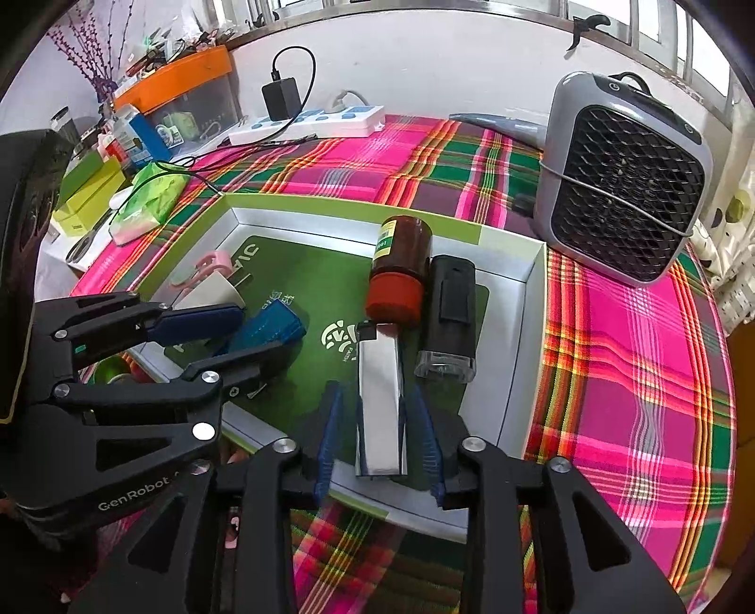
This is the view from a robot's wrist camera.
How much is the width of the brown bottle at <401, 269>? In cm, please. about 2.8 centimetres
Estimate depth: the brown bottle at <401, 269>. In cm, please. about 13.9 centimetres
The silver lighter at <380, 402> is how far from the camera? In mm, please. about 125 millimetres
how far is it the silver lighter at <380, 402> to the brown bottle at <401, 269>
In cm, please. about 6.3 centimetres
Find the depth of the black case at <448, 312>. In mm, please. about 130 millimetres
